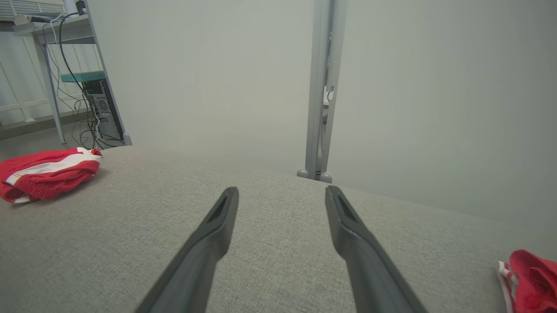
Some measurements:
**Question:** What's the z-distance of the surface at (421, 198) from the camera? Reply in plain English.
**Answer:** 0.588 metres, roughly.

**Question:** Tell me the distance from the viewpoint to the surface at (169, 164). Reply in plain English.
**Answer:** Approximately 0.440 metres.

**Question:** What is the depth value of the surface at (273, 260)? Reply in plain English.
**Answer:** 0.220 metres or so.

**Question:** From this vantage point, how far off is the surface at (489, 68)? Reply in plain English.
**Answer:** It's about 0.420 metres away.

**Question:** which of the surface at (300, 77) and the surface at (362, 244) does the camera see from farther away
Reply in plain English.
**Answer:** It would be the surface at (300, 77).

**Question:** Compute the depth of the surface at (462, 280) in camera coordinates. Reply in plain English.
**Answer:** I'd say 0.199 metres.

